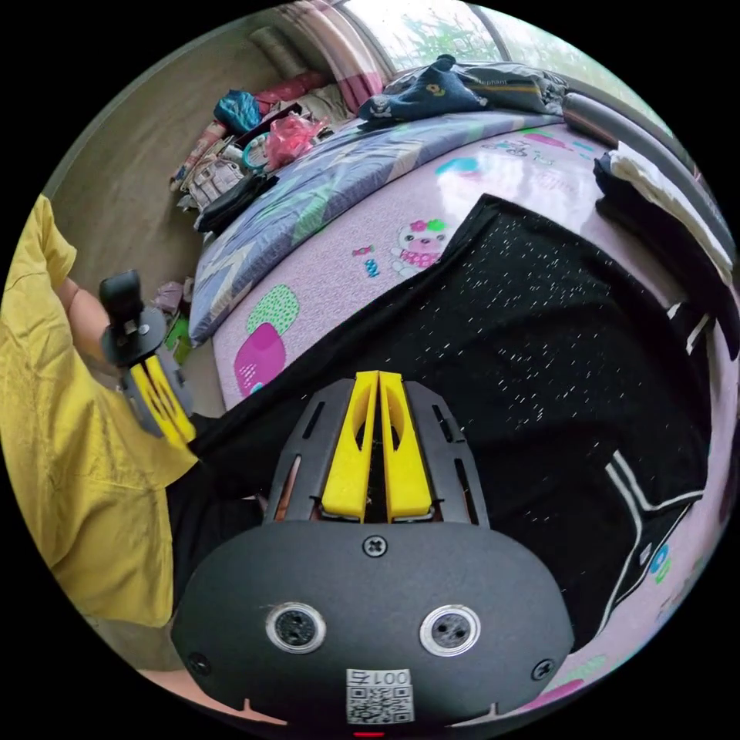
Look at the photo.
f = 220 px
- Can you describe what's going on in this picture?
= A black garment with small white flecks is spread over a pink surface printed with cartoon designs, and a gripper with yellow fingers is in front of it. Someone in a yellow top is on the left, with a second similar gripper near their arm. Folded bedding, bags and other cloth items are piled towards the back, near a window.
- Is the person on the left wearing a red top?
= No, the top is yellow.
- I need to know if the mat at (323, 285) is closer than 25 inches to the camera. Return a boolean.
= true
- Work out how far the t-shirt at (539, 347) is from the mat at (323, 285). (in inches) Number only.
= 12.3
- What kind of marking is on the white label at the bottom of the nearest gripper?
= It has a black and white QR code with some characters printed above it.
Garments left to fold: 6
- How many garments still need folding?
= There are 6 garments left to fold.
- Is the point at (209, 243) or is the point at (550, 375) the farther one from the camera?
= point at (209, 243)
